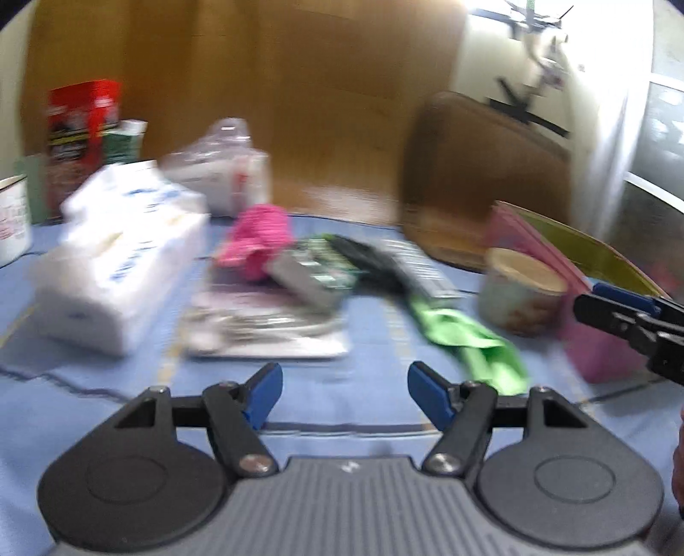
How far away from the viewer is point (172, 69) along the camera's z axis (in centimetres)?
32.4

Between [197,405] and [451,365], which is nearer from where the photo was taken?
[197,405]

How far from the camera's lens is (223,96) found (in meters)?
0.37

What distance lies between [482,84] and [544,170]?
0.20m

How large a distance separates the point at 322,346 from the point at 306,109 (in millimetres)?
373

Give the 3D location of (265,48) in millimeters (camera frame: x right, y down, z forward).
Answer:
(-121, -349, 344)

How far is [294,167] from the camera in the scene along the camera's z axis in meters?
0.46

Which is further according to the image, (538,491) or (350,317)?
(350,317)

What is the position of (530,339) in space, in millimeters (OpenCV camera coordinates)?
(172, 44, 266)

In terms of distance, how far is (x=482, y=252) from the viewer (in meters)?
0.43

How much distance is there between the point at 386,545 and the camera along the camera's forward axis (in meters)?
0.04

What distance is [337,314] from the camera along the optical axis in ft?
0.75

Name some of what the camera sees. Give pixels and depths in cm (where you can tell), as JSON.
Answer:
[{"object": "green cloth", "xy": [466, 338], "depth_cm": 22.6}, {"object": "clear bag", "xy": [222, 175]}, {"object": "red box", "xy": [81, 128]}, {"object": "white tissue pack", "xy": [120, 252], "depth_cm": 16.0}, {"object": "tin", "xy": [599, 342], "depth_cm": 21.6}, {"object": "round lidded cup", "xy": [522, 295], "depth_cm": 25.5}]

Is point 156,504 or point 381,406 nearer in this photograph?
point 156,504

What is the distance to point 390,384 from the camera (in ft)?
0.63

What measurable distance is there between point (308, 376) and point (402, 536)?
152 mm

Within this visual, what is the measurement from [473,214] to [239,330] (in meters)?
0.45

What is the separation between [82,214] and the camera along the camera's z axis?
0.440 ft
